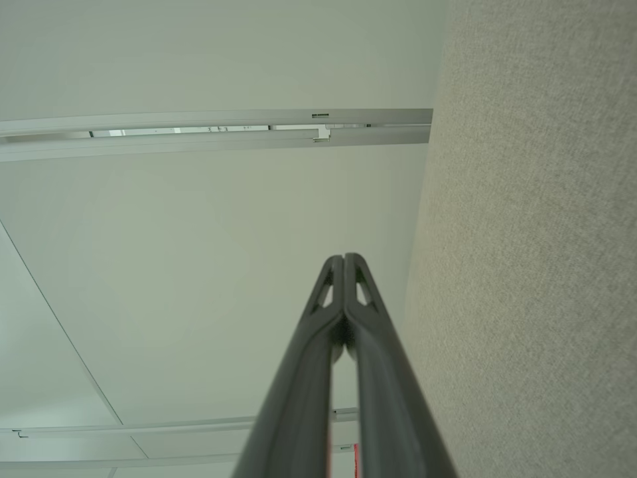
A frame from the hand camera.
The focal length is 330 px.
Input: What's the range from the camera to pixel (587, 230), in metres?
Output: 0.148 m.
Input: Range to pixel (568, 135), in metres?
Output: 0.159 m.
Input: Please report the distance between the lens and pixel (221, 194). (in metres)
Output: 0.651 m.
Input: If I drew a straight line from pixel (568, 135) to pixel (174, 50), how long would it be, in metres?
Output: 0.571 m.
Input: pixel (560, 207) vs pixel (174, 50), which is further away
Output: Pixel (174, 50).
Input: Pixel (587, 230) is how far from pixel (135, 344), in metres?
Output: 0.924 m.
